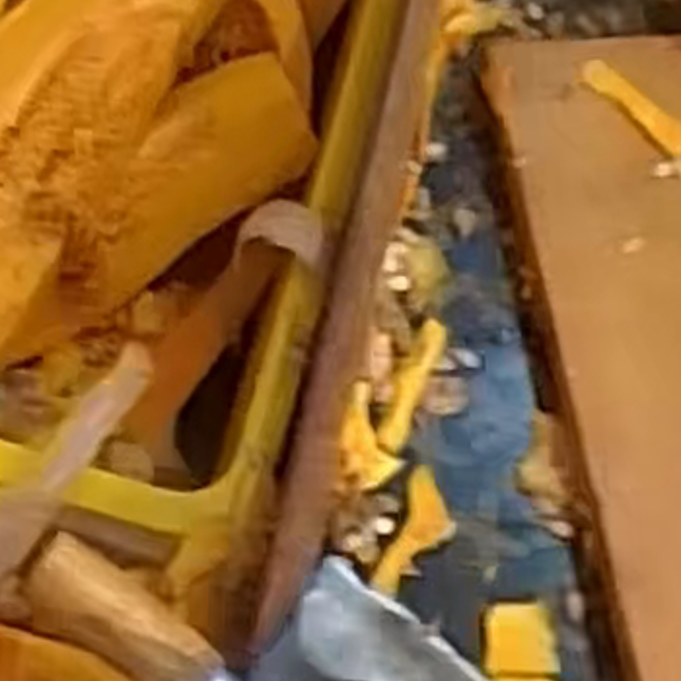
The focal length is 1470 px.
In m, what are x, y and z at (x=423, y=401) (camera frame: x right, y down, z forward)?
(0.038, 0.028, 0.692)

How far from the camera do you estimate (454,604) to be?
2.170ft

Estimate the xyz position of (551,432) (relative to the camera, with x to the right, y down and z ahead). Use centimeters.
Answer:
(9.7, 4.2, 69.2)

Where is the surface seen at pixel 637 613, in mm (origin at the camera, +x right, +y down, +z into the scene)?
(130, 121, 669)

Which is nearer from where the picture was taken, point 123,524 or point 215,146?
point 123,524

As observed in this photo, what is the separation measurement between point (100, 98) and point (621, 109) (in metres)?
0.264

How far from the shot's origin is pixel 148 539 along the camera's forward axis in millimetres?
661

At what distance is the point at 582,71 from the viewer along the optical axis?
0.750 meters

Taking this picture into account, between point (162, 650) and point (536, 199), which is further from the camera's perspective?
point (536, 199)

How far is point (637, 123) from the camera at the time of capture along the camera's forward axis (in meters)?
0.743

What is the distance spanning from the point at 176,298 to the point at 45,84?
0.146 m

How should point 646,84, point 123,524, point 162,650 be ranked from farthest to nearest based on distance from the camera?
point 646,84, point 123,524, point 162,650

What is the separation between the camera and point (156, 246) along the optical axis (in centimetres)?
79.8

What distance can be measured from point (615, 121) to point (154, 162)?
24.5 cm

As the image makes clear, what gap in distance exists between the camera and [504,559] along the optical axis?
671 mm

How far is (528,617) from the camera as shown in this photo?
663mm

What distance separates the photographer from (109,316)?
2.679 feet

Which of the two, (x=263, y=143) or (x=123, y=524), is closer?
(x=123, y=524)

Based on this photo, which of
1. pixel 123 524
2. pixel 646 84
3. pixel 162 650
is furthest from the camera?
pixel 646 84

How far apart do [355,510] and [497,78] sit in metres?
0.235

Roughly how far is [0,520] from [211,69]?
33.0 cm

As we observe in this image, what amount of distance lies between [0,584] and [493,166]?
0.313 metres

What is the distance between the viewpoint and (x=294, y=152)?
30.56 inches
